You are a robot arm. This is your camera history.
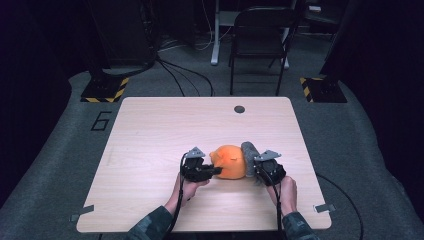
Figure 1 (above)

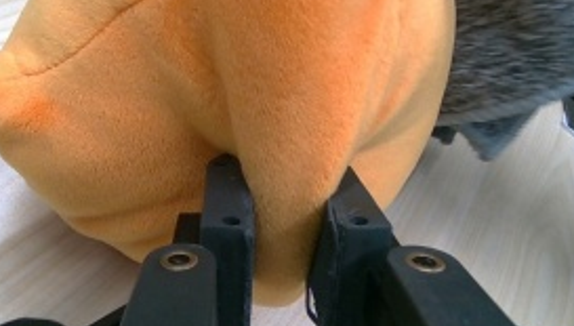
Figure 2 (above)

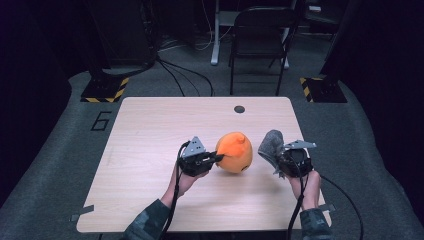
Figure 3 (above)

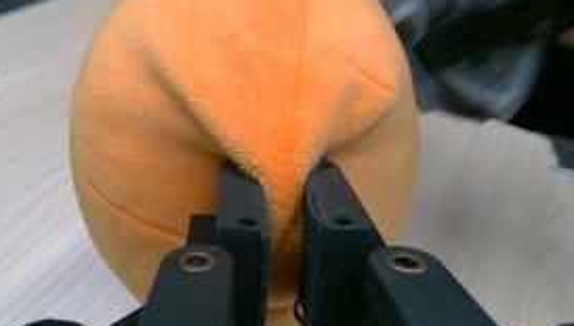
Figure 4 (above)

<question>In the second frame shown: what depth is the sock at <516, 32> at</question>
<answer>14.7 centimeters</answer>
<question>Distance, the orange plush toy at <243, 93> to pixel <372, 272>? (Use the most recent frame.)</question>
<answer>4.5 centimeters</answer>
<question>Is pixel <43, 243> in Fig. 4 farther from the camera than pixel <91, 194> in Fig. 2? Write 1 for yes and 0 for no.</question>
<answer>1</answer>
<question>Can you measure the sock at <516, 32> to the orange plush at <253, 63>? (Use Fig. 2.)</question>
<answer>10.3 centimeters</answer>
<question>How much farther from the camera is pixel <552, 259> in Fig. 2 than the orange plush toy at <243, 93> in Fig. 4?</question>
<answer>16.3 centimeters</answer>
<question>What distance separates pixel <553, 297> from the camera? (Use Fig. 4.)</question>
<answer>28.9 centimeters</answer>
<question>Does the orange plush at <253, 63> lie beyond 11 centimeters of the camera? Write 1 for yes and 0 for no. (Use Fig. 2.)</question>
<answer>0</answer>
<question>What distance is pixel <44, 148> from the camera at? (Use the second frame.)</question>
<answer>9.1 centimeters</answer>
